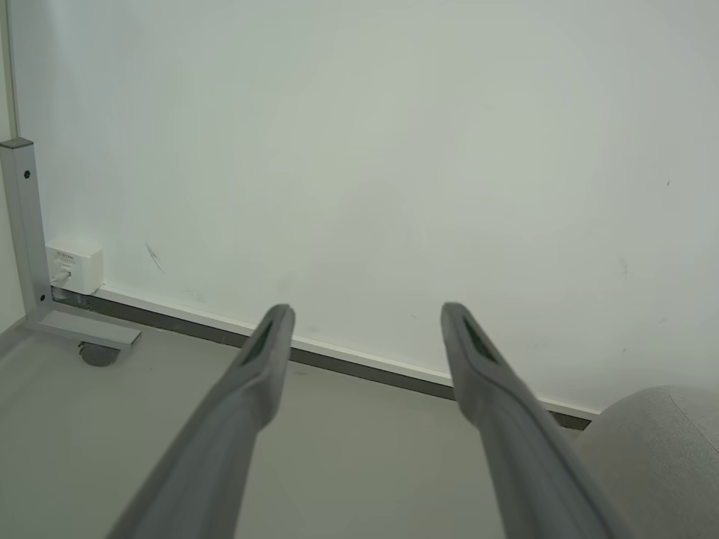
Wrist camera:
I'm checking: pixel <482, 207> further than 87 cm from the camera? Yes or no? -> no
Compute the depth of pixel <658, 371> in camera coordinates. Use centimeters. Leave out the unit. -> 81.6
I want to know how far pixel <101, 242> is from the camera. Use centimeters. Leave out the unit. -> 71.6
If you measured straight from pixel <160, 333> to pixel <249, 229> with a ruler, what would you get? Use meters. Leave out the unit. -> 0.324
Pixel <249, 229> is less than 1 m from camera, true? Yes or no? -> yes
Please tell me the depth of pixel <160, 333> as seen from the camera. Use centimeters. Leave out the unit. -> 78.4
